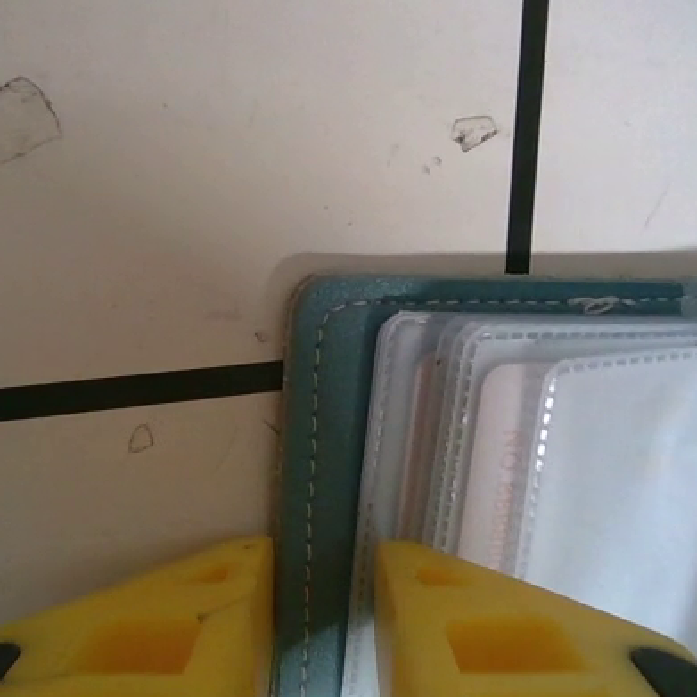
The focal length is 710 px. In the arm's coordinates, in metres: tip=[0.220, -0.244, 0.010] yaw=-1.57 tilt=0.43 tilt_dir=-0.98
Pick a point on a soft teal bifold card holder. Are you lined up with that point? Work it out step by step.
Soft teal bifold card holder: pixel (339, 311)
Spot straight below the gripper: (324, 571)
Error right in the picture ≈ 0.001 m
Error up in the picture ≈ 0.035 m
Picture right, in the arm's axes = (cos(yaw), sin(yaw)) = (cos(-1.57), sin(-1.57)) = (0.001, -1.000)
Picture up, in the arm's axes = (-sin(yaw), cos(yaw)) = (1.000, 0.001)
Move = error right × picture right + error up × picture up = 0.001 × (0.001, -1.000) + 0.035 × (1.000, 0.001) = (0.035, -0.001) m
Goal = tip + move = (0.220, -0.244) + (0.035, -0.001) = (0.255, -0.245) m
Distance to move = √(0.035² + (-0.001)²) = 0.035 m
Lined up (within 0.02 m)? 0.035 ≥ 0.02, so no
